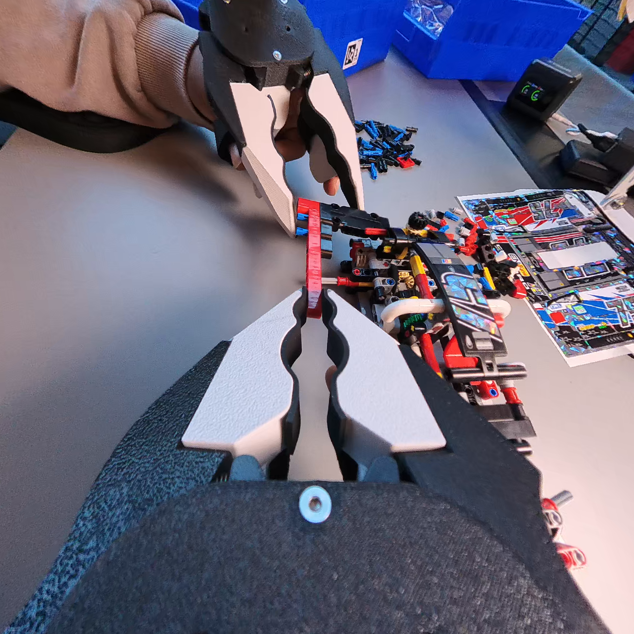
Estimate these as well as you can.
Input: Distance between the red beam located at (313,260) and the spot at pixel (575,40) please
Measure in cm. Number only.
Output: 575.2
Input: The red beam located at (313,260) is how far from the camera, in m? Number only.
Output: 0.157
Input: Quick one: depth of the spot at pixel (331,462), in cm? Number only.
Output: 15.8
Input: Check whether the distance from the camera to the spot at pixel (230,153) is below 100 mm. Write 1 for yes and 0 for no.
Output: 0
